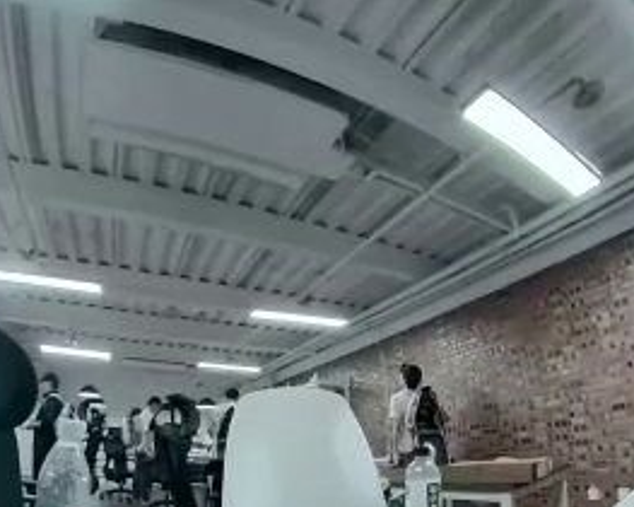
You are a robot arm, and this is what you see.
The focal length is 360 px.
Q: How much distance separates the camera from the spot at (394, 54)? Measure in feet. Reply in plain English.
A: The distance from the camera to the spot at (394, 54) comes out to 7.1 feet.
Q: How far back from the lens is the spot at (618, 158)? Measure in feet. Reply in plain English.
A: In this image, the depth of the spot at (618, 158) is roughly 8.5 feet.
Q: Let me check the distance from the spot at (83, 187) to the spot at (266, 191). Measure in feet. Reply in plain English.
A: Measured in 3D, the distance from the spot at (83, 187) to the spot at (266, 191) is 5.1 feet.
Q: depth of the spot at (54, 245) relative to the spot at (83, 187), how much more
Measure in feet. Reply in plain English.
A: The front-to-back separation from the spot at (83, 187) back to the spot at (54, 245) is 3.0 feet.
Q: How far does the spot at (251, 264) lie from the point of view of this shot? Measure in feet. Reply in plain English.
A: The scene depth at the spot at (251, 264) is 14.3 feet.
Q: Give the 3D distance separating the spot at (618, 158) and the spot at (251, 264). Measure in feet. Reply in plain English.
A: Measured in 3D, the distance from the spot at (618, 158) to the spot at (251, 264) is 12.6 feet.
